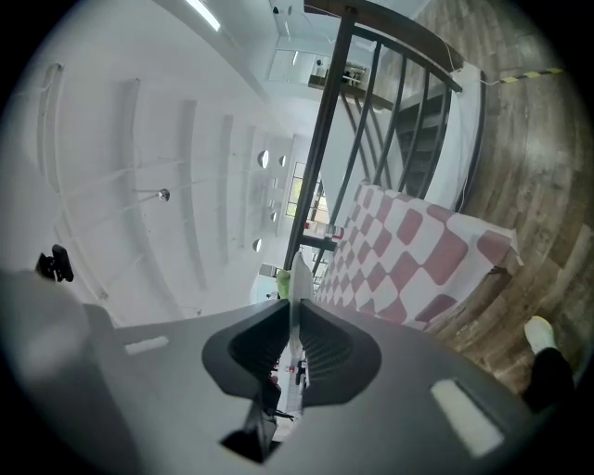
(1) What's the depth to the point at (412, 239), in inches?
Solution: 11.2 in
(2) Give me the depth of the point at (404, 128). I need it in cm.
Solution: 147.8 cm
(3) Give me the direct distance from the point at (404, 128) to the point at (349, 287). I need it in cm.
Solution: 241.6 cm
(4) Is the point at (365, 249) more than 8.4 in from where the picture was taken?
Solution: Yes
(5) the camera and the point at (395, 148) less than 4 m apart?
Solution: Yes
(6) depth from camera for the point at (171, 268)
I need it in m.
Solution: 2.764 m
